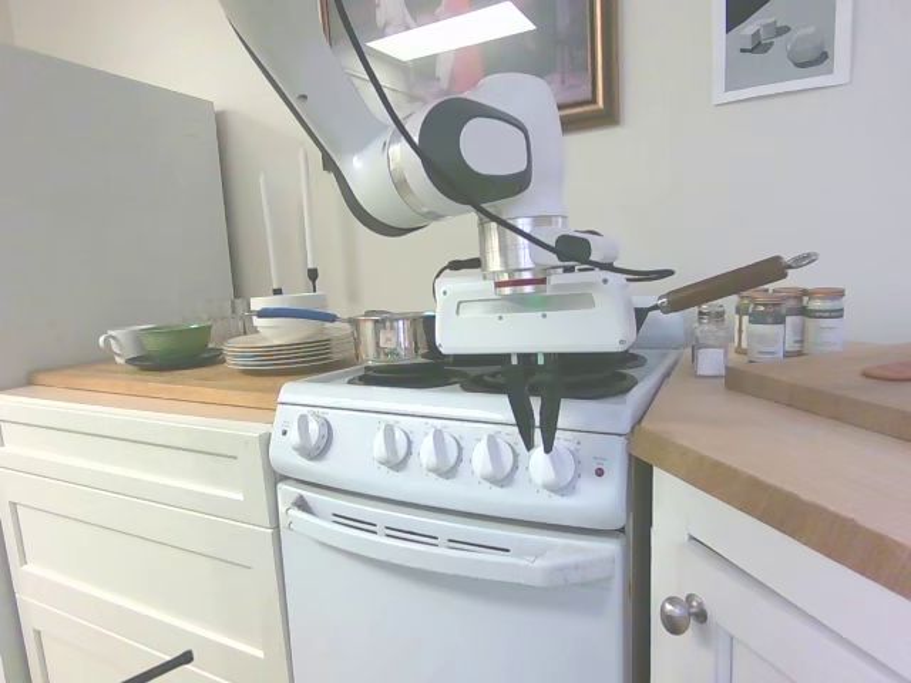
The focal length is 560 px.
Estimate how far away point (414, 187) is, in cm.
45.7
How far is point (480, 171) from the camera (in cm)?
44.2
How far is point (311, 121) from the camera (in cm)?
49.7
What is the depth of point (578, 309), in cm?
50.9
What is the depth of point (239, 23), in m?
0.429
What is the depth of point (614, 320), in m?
0.494
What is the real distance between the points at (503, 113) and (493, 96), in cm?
3.0
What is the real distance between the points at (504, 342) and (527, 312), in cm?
3.8
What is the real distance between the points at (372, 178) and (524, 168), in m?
0.133
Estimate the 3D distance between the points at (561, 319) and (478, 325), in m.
0.086
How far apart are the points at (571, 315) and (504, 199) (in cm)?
12.1
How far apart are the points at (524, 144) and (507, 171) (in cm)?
3.3
